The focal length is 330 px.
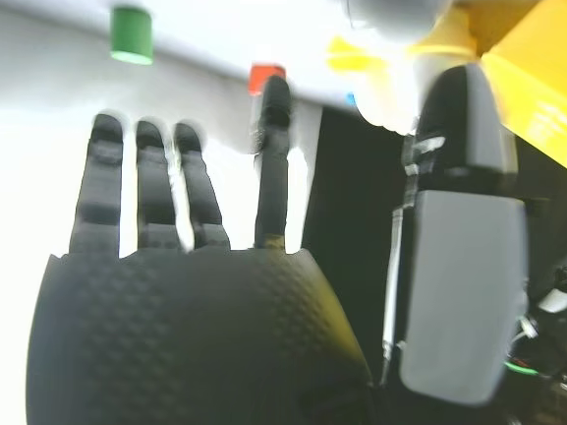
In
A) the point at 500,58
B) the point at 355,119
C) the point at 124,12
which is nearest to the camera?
the point at 500,58

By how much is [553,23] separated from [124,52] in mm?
310

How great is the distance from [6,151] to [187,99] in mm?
229

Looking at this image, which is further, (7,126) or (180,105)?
(180,105)

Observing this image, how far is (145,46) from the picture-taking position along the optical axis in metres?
0.302

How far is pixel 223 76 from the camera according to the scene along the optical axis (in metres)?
0.528

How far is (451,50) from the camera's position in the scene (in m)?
0.205

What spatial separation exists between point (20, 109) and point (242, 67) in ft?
0.889

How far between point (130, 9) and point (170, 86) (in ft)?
0.544

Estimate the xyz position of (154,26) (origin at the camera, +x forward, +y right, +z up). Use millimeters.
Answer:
(333, -127, 183)

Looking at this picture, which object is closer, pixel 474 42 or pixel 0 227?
pixel 474 42

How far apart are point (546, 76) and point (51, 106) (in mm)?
434

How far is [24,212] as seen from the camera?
1.158 ft

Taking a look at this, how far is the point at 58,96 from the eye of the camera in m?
0.362

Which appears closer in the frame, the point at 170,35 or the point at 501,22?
the point at 501,22

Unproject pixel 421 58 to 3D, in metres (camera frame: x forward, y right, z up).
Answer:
(0.216, 0.088, 0.098)

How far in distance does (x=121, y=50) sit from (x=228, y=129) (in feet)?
0.849

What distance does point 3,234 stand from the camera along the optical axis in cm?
34.2

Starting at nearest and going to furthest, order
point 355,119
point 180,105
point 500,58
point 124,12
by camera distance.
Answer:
1. point 500,58
2. point 124,12
3. point 180,105
4. point 355,119

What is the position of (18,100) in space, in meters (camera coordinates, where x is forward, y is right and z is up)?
(0.339, -0.275, 0.116)

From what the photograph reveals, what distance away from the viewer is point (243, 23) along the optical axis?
0.989ft

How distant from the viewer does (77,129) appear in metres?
0.377

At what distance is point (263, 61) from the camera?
0.426 meters
